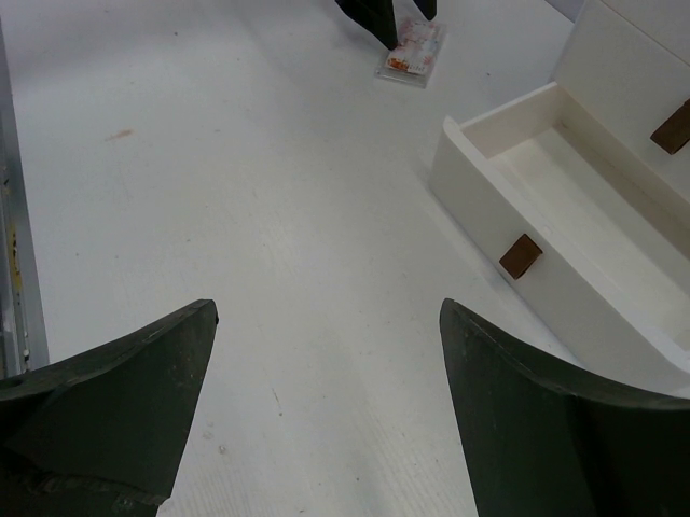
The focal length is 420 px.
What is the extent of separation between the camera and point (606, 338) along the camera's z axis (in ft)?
0.99

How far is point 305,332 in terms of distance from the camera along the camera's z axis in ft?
1.15

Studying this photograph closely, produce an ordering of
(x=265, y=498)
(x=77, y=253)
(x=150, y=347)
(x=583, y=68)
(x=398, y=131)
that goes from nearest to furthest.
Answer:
(x=150, y=347)
(x=265, y=498)
(x=583, y=68)
(x=77, y=253)
(x=398, y=131)

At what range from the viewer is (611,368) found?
312mm

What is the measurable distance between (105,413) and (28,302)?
1.198ft

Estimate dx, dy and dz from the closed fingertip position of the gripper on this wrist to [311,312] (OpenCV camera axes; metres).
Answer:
(-0.023, 0.024, 0.210)

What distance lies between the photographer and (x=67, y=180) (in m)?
0.43

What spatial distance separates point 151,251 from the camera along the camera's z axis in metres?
0.39

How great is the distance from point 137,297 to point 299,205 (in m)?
0.17

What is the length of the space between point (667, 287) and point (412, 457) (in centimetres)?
26.9

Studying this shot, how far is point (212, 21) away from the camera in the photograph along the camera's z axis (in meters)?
0.57

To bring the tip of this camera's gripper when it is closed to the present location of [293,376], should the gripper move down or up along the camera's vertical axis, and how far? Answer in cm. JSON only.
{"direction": "down", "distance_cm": 7.1}

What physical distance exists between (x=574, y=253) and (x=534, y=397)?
263 mm

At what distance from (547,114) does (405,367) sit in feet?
0.97

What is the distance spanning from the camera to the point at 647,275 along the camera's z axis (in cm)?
37.0

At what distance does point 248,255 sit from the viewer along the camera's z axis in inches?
15.25

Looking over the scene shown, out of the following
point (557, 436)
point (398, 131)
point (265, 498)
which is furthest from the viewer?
point (398, 131)

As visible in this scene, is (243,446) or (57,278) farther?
(57,278)

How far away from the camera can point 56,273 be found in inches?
14.90

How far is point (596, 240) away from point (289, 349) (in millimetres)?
297

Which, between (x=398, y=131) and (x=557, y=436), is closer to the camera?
(x=557, y=436)

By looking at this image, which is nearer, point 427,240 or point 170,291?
point 170,291

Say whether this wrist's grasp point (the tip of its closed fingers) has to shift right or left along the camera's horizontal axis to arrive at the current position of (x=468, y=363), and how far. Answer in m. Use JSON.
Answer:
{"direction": "right", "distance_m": 0.041}

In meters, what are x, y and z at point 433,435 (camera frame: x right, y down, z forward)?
(0.065, 0.126, 0.311)

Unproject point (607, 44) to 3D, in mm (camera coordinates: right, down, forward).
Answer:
(210, -176, 334)

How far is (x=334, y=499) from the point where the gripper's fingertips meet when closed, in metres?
0.20

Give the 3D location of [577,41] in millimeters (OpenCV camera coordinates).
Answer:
(199, -192, 358)
